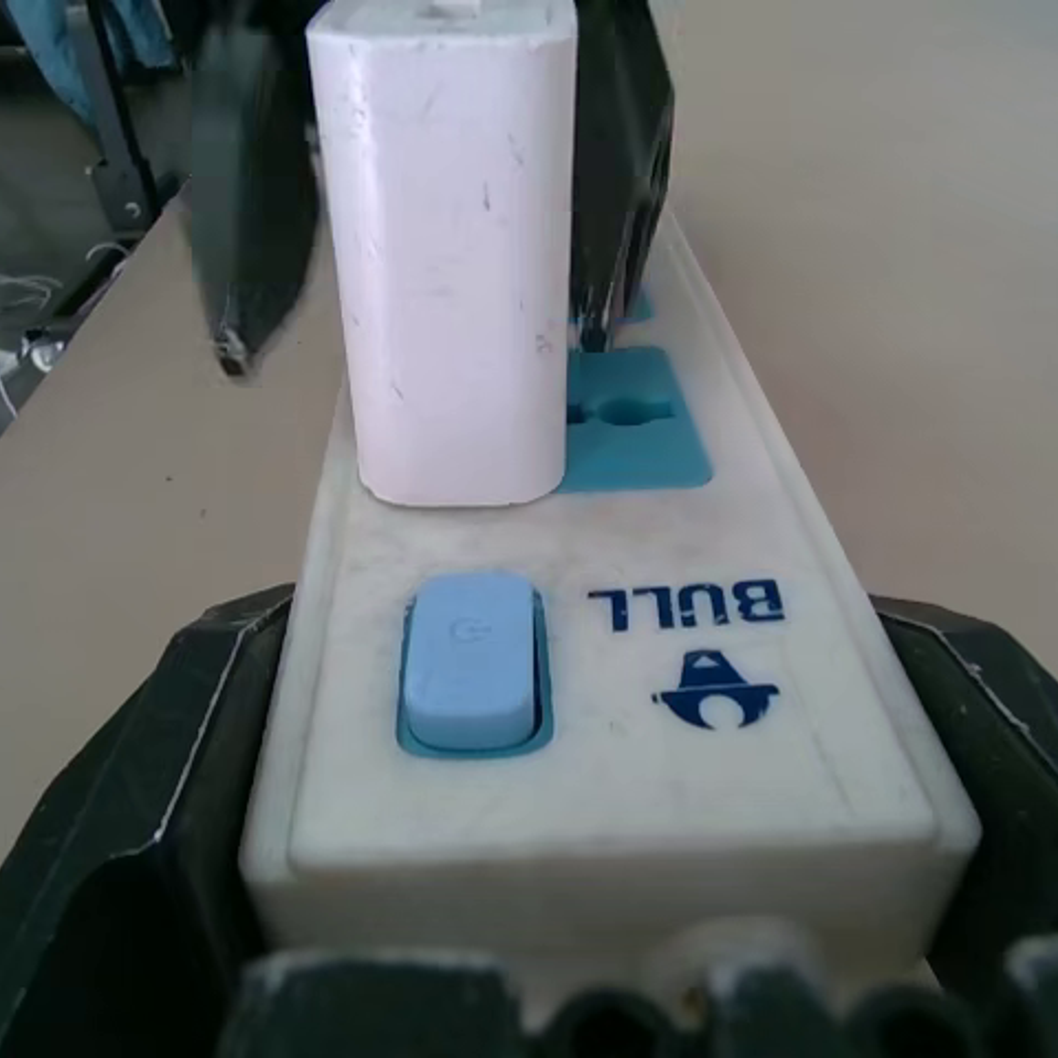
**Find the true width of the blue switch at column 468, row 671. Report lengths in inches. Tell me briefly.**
0.4 inches or so.

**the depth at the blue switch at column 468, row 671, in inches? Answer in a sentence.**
The camera is 2.8 inches from the blue switch at column 468, row 671.

